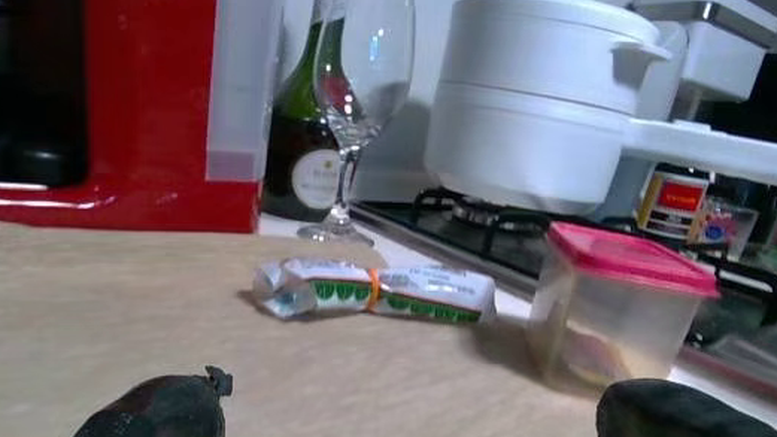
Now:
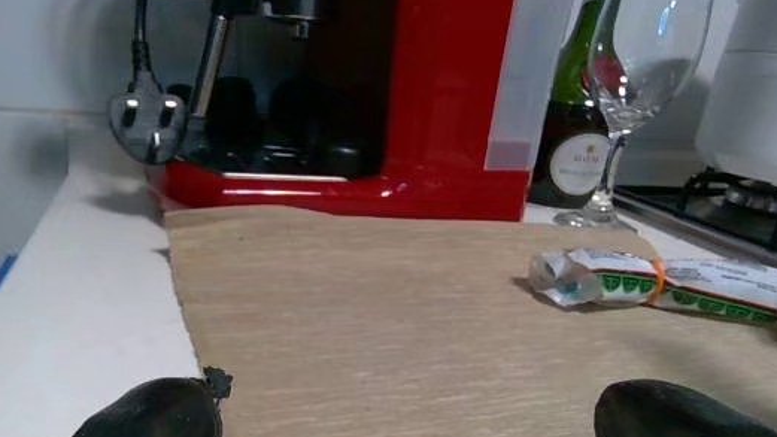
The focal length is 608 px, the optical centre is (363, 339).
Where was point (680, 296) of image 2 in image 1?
[394, 301]
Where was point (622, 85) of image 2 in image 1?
[347, 104]
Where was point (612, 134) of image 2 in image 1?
[342, 150]
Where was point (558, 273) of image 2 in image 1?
[276, 284]
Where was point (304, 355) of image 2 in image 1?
out of view
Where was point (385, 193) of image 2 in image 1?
[93, 203]
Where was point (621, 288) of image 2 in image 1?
[335, 296]
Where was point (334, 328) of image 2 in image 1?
[4, 356]
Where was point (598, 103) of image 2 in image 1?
[327, 120]
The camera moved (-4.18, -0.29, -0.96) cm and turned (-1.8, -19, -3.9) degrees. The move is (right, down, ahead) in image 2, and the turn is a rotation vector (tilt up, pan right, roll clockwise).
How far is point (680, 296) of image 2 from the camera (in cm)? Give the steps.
In image 1: (394, 301)
Lens distortion: small
With the camera's turn undone = (394, 301) rotated by (1.8, 19, 3.9) degrees = (611, 288)
Disparity in x = 611 − 680 = -69 px
Pixels from centre = 611 − 363 = 248 px
Depth = (focal length × move right − pixels from centre × move ahead) ÷ disparity = (608 × (-4.18) − 248 × (-0.96)) ÷ (-69) = (-2541.44 − (-238.08)) ÷ (-69) = -2303.36 ÷ (-69) = 33.4 cm
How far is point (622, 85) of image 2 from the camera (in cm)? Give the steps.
In image 1: (347, 104)
Lens distortion: small
With the camera's turn undone = (347, 104) rotated by (1.8, 19, 3.9) degrees = (574, 75)
Disparity in x = 574 − 622 = -48 px
Pixels from centre = 574 − 363 = 211 px
Depth = (focal length × move right − pixels from centre × move ahead) ÷ disparity = (608 × (-4.18) − 211 × (-0.96)) ÷ (-48) = (-2541.44 − (-202.56)) ÷ (-48) = -2338.88 ÷ (-48) = 48.7 cm
